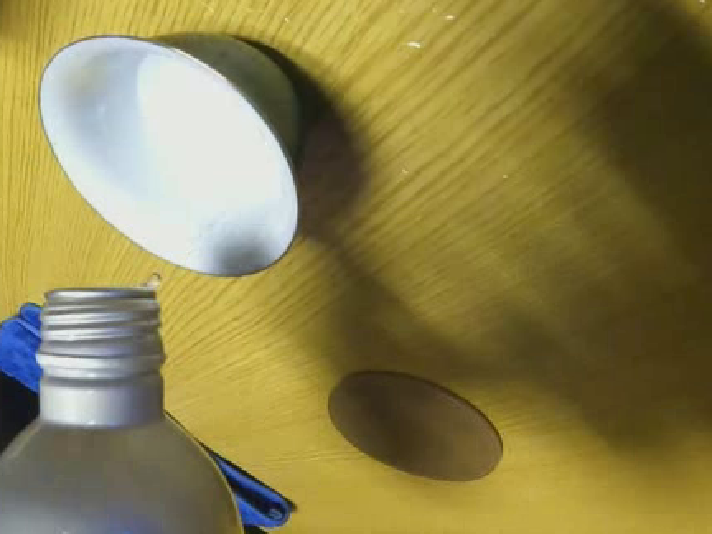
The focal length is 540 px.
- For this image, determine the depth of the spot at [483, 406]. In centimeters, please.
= 23.7
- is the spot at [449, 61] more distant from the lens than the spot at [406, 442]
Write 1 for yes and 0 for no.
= 0
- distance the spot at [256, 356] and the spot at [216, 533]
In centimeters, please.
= 19.0
